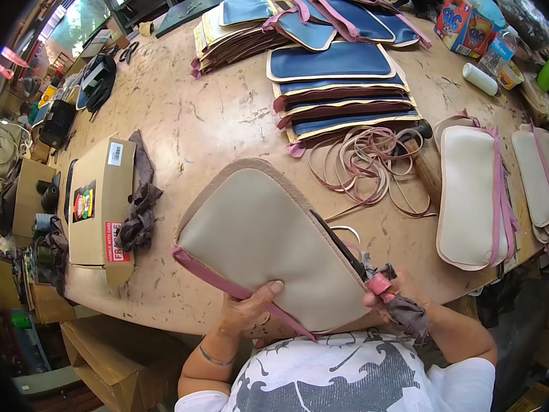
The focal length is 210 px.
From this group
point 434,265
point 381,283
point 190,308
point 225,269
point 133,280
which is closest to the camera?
point 381,283

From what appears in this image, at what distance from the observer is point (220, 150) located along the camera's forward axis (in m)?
0.339

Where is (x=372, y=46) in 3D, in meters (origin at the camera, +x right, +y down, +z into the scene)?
(0.185, -0.312, 0.289)

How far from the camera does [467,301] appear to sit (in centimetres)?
54.6

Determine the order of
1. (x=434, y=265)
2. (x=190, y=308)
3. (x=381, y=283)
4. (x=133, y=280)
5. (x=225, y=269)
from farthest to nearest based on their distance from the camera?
(x=133, y=280), (x=190, y=308), (x=434, y=265), (x=225, y=269), (x=381, y=283)

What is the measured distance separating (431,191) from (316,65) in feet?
0.903

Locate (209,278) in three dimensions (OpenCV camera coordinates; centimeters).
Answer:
(-6.3, 6.9, 18.8)

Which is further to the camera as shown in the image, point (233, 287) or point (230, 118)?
point (230, 118)

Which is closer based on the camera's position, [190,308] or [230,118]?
[190,308]

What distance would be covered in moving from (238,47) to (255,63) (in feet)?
0.187

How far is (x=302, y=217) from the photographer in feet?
0.626

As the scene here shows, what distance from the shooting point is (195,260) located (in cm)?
17.7

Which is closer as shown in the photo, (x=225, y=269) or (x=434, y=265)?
(x=225, y=269)

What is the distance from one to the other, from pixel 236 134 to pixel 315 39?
0.241m

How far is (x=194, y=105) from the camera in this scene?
1.214ft

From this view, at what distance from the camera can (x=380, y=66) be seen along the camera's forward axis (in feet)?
0.895

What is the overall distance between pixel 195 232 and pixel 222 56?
0.381m

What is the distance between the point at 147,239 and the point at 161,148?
178 mm

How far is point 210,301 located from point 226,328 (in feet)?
0.308

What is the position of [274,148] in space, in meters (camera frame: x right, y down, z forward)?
(-0.001, -0.090, 0.322)

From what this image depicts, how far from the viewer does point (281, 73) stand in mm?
304

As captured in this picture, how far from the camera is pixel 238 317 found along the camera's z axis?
202mm

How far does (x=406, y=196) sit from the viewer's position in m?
0.265
